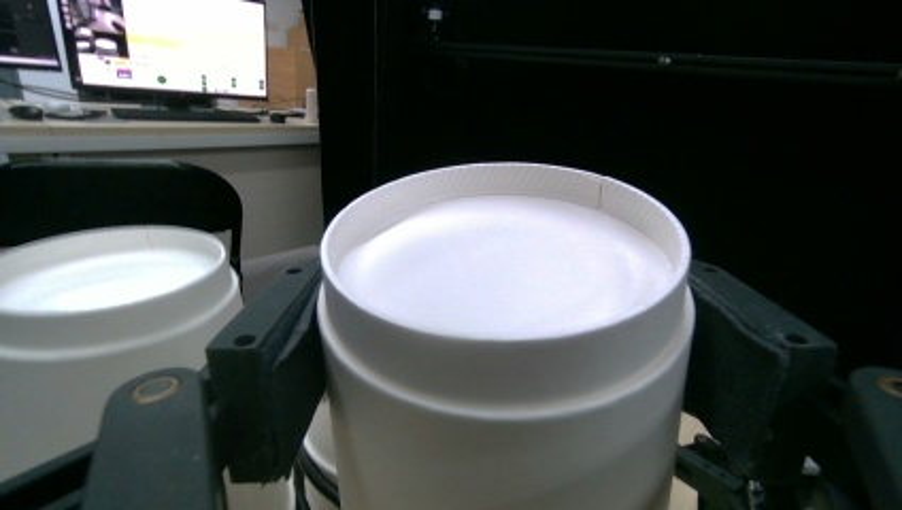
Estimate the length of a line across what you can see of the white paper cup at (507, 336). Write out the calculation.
Actual size ≈ 6.0 cm
Edge pixels: (324, 336), (690, 336)
Size in the image = 690 - 324 = 366 px
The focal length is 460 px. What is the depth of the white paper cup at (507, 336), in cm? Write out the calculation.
Distance = focal length · actual size / size in the image = 460 · 6.0 / 366 = 7.5 cm
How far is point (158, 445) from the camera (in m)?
0.055
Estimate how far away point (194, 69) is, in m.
1.659
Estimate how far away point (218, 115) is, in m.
1.633
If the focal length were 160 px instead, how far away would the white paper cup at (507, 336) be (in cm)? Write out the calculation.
Distance = focal length · actual size / size in the image = 160 · 6.0 / 366 = 2.6 cm
